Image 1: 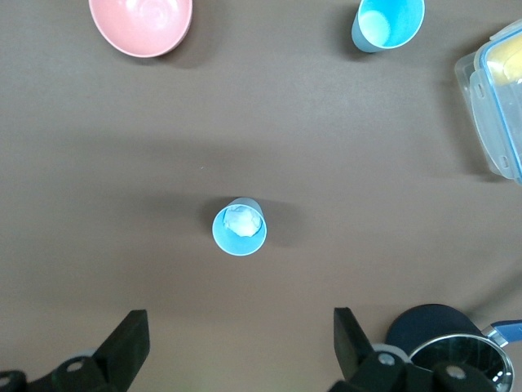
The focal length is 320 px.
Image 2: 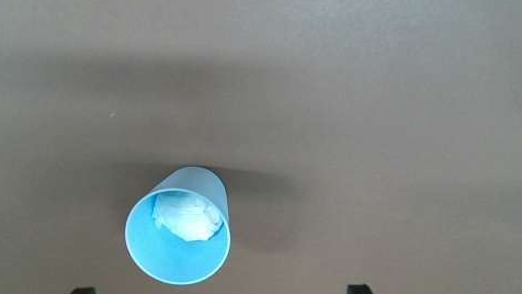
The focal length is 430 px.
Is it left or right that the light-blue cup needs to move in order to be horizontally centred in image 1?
Left
